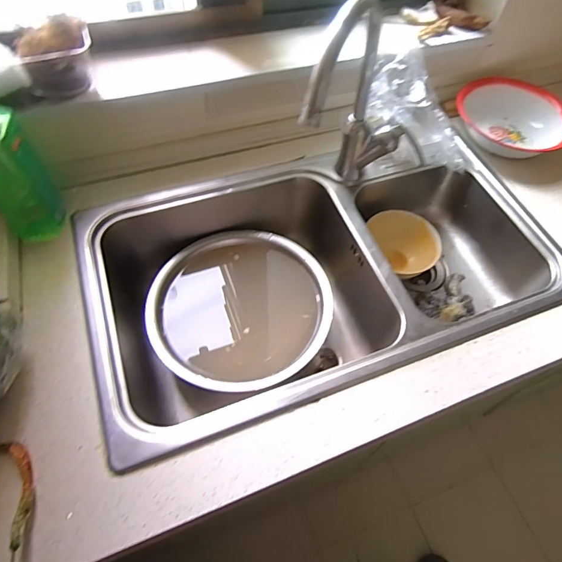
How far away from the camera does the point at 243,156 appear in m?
0.82

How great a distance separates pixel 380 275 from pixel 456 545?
0.92 m

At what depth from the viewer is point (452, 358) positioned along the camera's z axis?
59.9 centimetres

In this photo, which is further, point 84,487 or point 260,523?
point 260,523

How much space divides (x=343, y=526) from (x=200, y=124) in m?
1.04

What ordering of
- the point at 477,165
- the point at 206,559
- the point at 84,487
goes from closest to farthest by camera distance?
the point at 84,487 < the point at 477,165 < the point at 206,559

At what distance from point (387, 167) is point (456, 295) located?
0.28m

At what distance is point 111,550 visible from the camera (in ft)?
1.52

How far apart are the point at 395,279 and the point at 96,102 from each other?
1.804ft

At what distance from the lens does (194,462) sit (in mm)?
517

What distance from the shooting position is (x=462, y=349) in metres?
0.61

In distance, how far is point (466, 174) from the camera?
81.6 cm

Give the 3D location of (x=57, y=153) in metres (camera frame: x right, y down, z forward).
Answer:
(-0.337, -0.194, 0.668)

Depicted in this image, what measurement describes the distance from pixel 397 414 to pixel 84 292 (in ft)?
1.60

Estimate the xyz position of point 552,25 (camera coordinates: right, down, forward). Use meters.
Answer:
(0.869, -0.816, 1.304)

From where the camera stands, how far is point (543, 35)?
1.32 metres

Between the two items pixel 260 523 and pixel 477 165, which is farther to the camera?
pixel 260 523

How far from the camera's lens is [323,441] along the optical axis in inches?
21.01

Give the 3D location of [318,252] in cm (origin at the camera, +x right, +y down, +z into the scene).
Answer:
(8.3, -6.2, 90.5)

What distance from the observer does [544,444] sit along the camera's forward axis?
123.2 cm

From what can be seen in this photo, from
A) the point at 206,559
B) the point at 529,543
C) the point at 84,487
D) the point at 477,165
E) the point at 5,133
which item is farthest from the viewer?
the point at 529,543

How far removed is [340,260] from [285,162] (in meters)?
0.23
